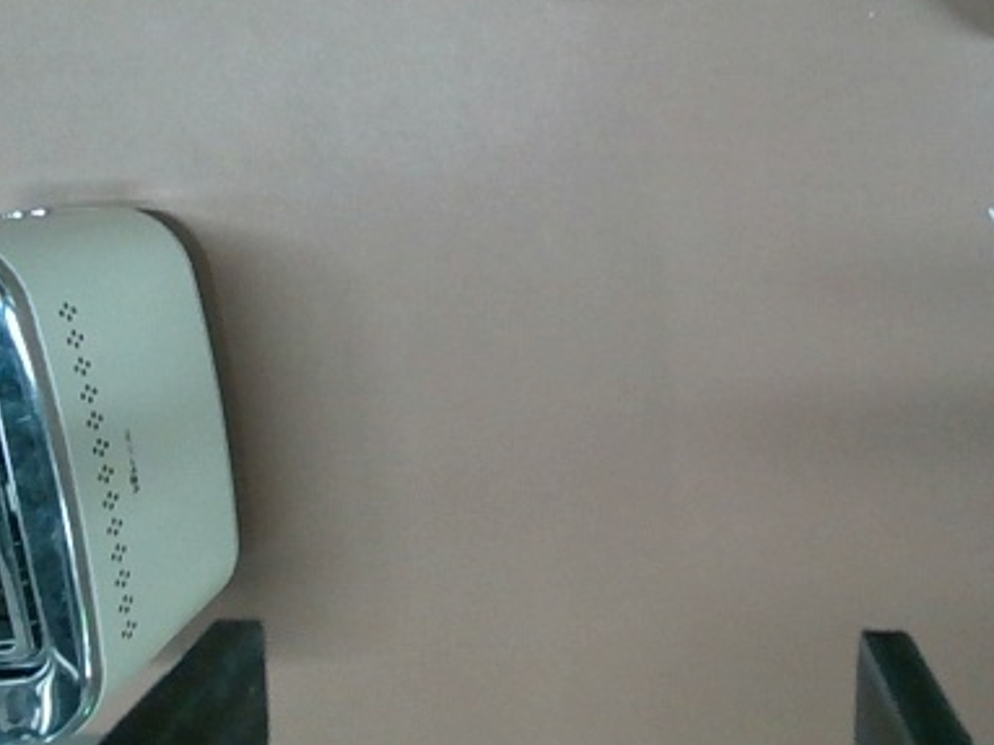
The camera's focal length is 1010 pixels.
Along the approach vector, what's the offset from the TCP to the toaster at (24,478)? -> 11.2 inches
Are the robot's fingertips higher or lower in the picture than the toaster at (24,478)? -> lower
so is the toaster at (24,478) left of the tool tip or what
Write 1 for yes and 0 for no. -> 1
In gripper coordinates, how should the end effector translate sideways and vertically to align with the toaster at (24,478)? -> 10.3 inches left, 1.6 inches down
